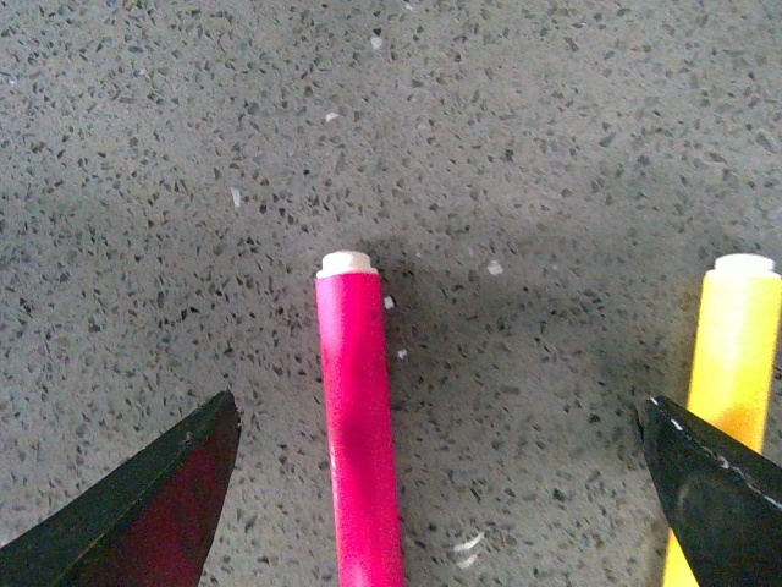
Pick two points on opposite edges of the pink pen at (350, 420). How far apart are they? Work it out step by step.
Real size ~ 1.5 cm
Edge pixels: (327, 422), (390, 417)
Size in pixels = sqrt((390 - 327)**2 + (422 - 417)**2) = 63 px
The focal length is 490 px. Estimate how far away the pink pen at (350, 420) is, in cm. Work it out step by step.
Distance = focal length * real size / size in pixels = 490 * 1.5 / 63 = 11.7 cm
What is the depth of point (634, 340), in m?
0.120
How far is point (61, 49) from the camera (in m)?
0.134
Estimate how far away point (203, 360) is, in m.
0.127
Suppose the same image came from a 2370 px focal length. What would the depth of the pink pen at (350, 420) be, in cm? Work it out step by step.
Distance = focal length * real size / size in pixels = 2370 * 1.5 / 63 = 56.4 cm
